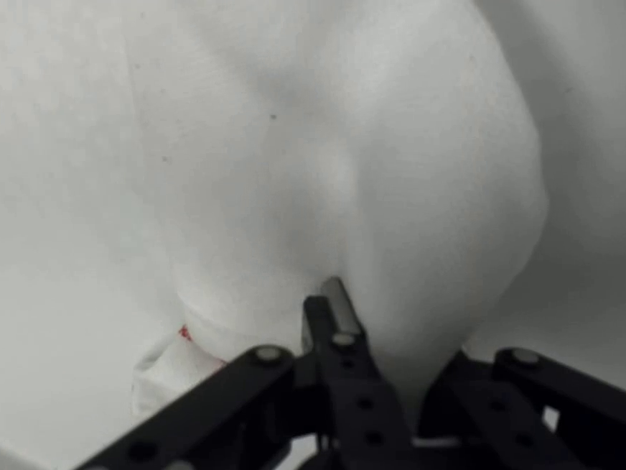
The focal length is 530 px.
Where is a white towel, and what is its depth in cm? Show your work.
Position in the image: (342, 137)
Edges: (160, 206), (545, 206)
Span in pixels = 545 - 160 = 385 px
True span ≈ 12.5 cm
Distance = focal length * true span / span in pixels = 530 * 12.5 / 385 = 17.2 cm
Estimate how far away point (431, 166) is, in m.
0.13
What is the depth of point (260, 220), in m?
0.18
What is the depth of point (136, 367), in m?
0.24
